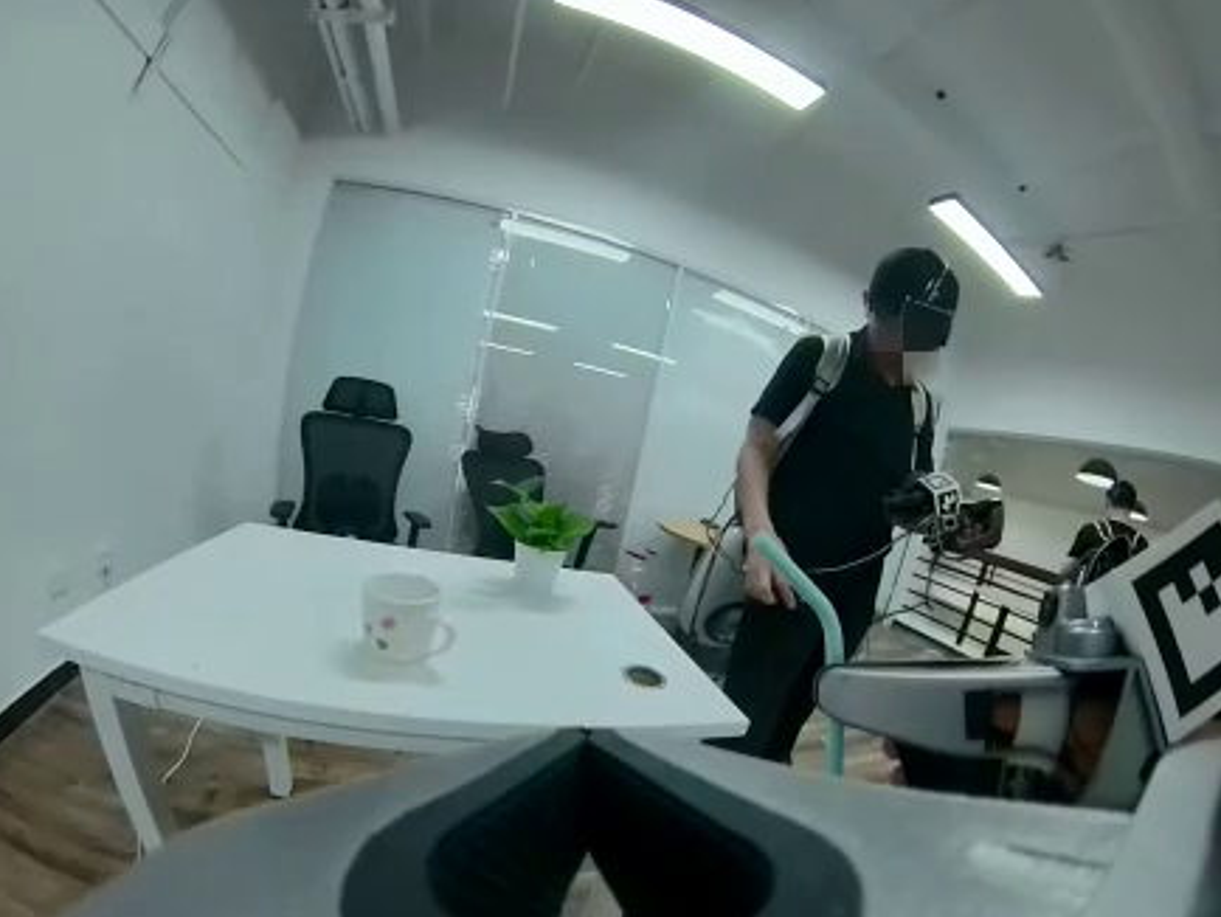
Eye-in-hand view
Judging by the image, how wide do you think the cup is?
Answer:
About 9.0 cm, judging by the image.
